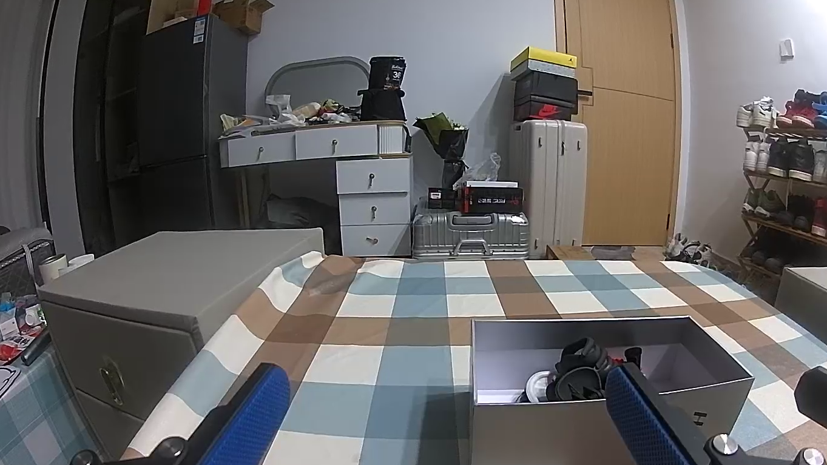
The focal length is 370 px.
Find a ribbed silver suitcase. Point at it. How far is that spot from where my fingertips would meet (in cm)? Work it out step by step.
Where the fingertips would meet: at (446, 359), depth ≈ 13.1 cm
Ribbed silver suitcase: at (440, 234), depth ≈ 149.6 cm
Forward = object depth - fingertip depth = 149.6 - 13.1 = 136.5 cm
Right of the fingertips ≈ -2.5 cm
Down from the fingertips ≈ -14.4 cm
Straight-line distance = √(forward² + right² + down²) = √(136.5² + (-2.5)² + (-14.4)²) = 137.3 cm
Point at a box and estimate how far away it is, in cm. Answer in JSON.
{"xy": [518, 442], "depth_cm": 18.1}
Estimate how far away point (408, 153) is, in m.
1.70
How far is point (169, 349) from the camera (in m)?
0.30
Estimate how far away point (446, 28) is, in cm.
185.0
